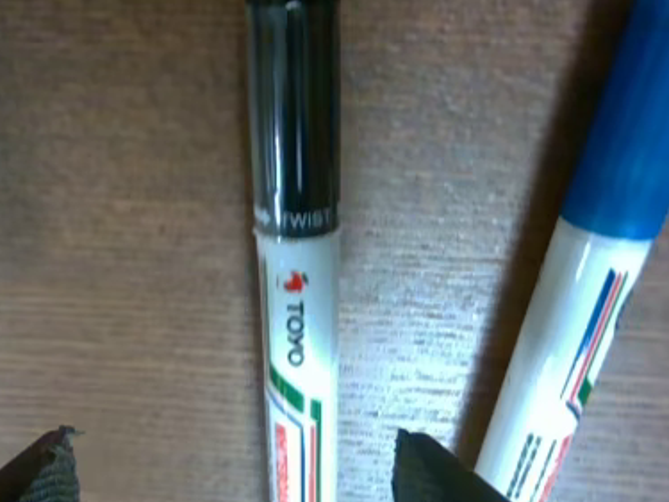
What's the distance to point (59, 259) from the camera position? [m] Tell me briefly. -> In camera coordinates, point (59, 259) has a depth of 0.110 m.
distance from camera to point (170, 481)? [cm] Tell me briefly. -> The camera sees point (170, 481) at a depth of 13.9 cm.
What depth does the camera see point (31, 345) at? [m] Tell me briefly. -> Along the camera's viewing axis, point (31, 345) is 0.118 m out.
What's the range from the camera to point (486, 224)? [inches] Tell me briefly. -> From where the picture was taken, point (486, 224) is about 4.6 in away.
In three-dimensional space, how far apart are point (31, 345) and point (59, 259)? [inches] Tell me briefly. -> The distance from point (31, 345) to point (59, 259) is 0.9 in.
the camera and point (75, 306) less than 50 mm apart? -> no
